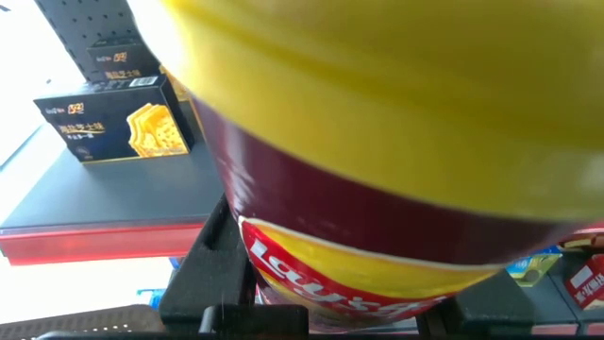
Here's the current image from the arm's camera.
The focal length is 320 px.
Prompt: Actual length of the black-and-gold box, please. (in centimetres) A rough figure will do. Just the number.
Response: 16

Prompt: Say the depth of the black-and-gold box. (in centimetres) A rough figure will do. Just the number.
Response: 38

